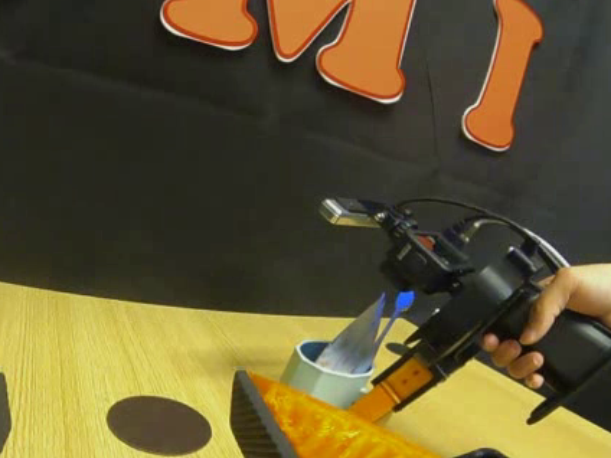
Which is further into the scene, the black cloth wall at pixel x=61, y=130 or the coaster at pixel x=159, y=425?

The black cloth wall.

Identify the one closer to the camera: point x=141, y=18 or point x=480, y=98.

Point x=141, y=18.

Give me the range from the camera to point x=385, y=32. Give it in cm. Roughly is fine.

Roughly 61 centimeters.

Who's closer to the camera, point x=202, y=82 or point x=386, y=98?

Point x=202, y=82.

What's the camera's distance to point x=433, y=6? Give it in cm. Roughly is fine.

Roughly 63 centimeters.

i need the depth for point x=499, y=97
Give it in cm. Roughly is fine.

Roughly 76 centimeters.

